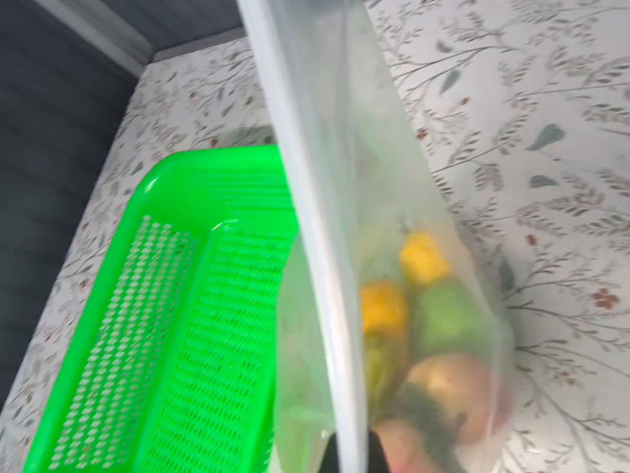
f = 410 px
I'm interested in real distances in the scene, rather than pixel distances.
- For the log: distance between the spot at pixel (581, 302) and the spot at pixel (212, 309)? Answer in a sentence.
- The spot at pixel (581, 302) and the spot at pixel (212, 309) are 36.9 cm apart.
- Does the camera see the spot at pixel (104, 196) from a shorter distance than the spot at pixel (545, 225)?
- No.
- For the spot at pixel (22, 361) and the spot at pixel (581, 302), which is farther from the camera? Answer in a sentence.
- Looking at the spot at pixel (22, 361) and the spot at pixel (581, 302), the one further back is the spot at pixel (22, 361).
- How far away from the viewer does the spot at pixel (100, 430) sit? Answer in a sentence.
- Seen from the camera, the spot at pixel (100, 430) lies at a depth of 45.0 cm.
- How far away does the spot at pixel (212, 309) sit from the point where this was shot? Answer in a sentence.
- From the viewpoint of this photo, the spot at pixel (212, 309) is 48.1 cm away.
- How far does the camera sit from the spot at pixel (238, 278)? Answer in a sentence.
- The range from the camera to the spot at pixel (238, 278) is 47.6 cm.
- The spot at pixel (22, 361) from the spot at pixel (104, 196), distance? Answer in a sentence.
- Measured point to point, the spot at pixel (22, 361) and the spot at pixel (104, 196) are 26.5 cm apart.
